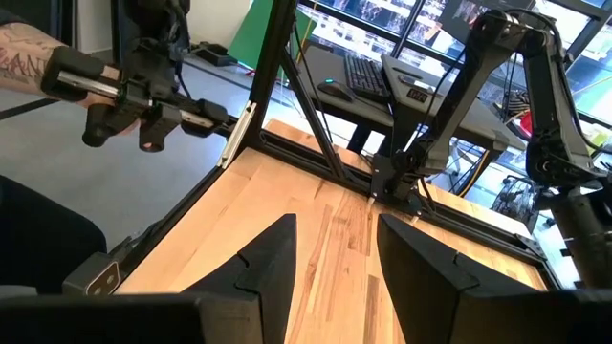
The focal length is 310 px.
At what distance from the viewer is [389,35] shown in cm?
338.1

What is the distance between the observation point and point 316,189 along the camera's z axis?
0.665 meters

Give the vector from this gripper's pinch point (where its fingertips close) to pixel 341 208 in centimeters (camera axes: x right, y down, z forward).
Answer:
(5.2, 5.6, 53.3)

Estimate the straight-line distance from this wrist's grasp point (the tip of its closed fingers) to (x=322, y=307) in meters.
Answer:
0.373

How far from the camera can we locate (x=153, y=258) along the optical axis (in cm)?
41.2

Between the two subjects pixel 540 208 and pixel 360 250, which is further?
pixel 360 250

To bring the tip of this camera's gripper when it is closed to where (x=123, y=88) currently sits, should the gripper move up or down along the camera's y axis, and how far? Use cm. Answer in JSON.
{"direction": "up", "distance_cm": 12.2}

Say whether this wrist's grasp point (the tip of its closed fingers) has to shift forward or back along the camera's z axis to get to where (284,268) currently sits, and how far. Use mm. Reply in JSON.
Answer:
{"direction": "back", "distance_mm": 29}

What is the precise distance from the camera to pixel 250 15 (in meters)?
3.256

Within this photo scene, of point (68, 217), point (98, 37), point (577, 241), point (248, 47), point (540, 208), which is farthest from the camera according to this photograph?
point (248, 47)

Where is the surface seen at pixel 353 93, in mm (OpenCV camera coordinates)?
(140, -268, 1040)

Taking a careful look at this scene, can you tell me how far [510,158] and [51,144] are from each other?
3.843 metres

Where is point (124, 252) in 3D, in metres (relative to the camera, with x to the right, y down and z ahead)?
(-0.236, 0.101, 0.387)

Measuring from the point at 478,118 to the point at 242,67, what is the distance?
2812 millimetres

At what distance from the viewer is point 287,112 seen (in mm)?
2476

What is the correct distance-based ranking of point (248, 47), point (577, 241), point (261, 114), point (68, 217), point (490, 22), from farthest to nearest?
1. point (248, 47)
2. point (68, 217)
3. point (261, 114)
4. point (490, 22)
5. point (577, 241)

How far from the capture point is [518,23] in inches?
18.26

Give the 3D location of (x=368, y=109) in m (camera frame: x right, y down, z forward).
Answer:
(0.185, -0.207, 1.010)

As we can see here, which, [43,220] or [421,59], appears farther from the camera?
[421,59]

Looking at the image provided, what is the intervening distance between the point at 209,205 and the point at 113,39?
9.117ft

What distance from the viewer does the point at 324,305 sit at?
444 mm

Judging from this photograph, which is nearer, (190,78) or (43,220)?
(43,220)

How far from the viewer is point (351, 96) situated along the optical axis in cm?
100.4

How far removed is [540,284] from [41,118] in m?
2.367

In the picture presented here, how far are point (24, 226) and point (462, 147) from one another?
3.246m

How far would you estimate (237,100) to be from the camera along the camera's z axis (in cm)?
270.3

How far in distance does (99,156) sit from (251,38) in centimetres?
211.6
